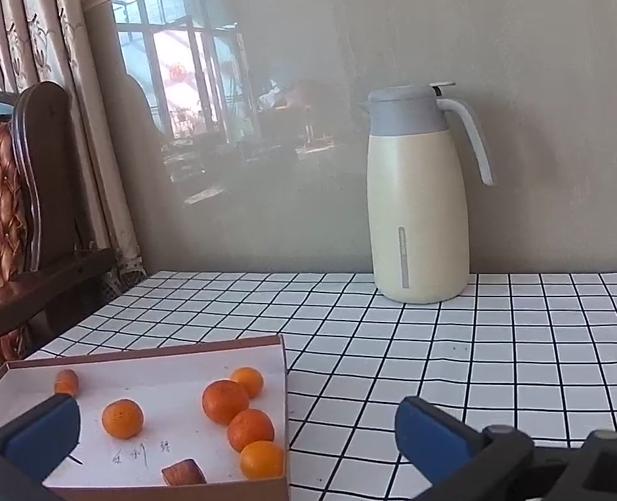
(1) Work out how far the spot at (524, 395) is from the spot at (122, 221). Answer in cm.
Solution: roughly 75.8 cm
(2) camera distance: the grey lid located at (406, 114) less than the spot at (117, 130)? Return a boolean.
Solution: true
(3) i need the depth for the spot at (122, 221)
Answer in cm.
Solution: roughly 88.9 cm
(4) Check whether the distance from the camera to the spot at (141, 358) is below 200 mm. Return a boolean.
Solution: false
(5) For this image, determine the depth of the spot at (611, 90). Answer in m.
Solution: roughly 0.569 m
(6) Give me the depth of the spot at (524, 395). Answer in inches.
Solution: roughly 16.2 in
